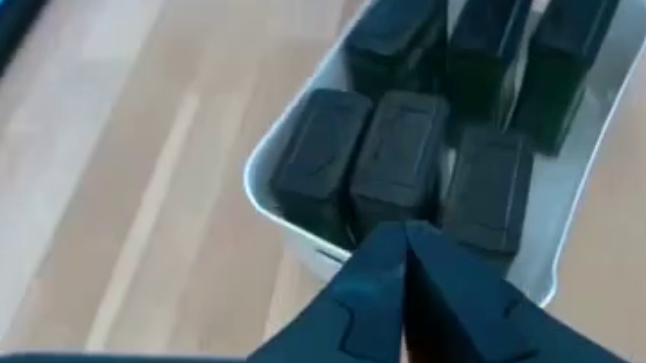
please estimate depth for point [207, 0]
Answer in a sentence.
I'd say 437 millimetres.
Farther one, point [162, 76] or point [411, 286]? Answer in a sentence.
Point [162, 76] is further away.
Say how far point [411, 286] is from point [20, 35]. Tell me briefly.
About 449 millimetres.
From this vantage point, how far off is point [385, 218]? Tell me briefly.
Close to 248 millimetres.
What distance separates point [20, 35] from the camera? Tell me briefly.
Estimated at 444 millimetres.
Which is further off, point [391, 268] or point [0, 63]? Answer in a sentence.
It would be point [0, 63].
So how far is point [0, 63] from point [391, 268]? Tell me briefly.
Around 437 millimetres.
